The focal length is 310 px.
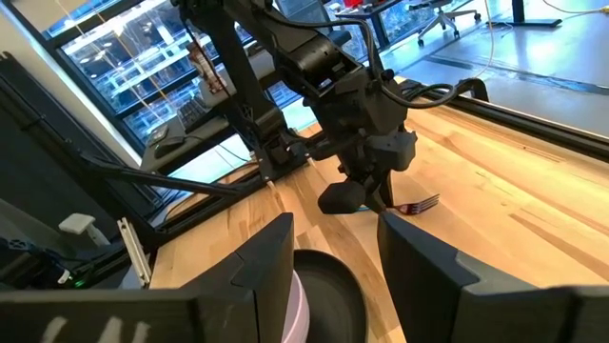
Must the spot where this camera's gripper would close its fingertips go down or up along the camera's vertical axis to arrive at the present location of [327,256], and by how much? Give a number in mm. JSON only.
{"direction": "down", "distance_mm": 99}

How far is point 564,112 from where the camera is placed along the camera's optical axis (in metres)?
1.78

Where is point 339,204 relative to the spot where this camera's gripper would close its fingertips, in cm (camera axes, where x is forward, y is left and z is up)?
(30.2, -2.8, -2.5)

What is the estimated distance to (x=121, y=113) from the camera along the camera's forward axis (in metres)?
3.45

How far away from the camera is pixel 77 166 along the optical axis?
0.60 m

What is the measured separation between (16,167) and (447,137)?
312.8 centimetres

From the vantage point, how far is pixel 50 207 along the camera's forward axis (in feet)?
8.13

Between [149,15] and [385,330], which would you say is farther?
[149,15]

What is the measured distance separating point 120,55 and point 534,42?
13.172 ft

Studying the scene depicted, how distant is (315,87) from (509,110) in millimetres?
363

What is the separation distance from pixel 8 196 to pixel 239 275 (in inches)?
126.12

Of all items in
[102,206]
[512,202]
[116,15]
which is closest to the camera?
[512,202]

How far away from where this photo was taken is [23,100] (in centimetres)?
55.0

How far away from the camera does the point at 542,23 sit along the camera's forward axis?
2.71m

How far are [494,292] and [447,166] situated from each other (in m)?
0.50

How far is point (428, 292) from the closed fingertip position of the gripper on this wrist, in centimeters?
4.3

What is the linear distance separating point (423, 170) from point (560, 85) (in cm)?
212.8

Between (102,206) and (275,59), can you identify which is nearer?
(275,59)

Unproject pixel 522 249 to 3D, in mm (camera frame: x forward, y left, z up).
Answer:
(352, -245, -89)

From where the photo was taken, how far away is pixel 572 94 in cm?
187.2

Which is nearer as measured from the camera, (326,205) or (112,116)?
(326,205)

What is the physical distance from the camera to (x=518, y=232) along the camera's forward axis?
14.59 inches

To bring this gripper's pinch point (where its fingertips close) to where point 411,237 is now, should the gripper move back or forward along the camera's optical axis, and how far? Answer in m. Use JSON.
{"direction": "back", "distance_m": 0.027}

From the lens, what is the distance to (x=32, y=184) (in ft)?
7.99

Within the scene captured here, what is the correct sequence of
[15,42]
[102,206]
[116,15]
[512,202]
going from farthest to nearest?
1. [116,15]
2. [15,42]
3. [102,206]
4. [512,202]

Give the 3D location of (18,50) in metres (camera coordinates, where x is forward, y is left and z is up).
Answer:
(2.782, 2.659, 1.108)

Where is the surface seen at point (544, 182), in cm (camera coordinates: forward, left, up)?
(41.0, -31.5, -1.4)
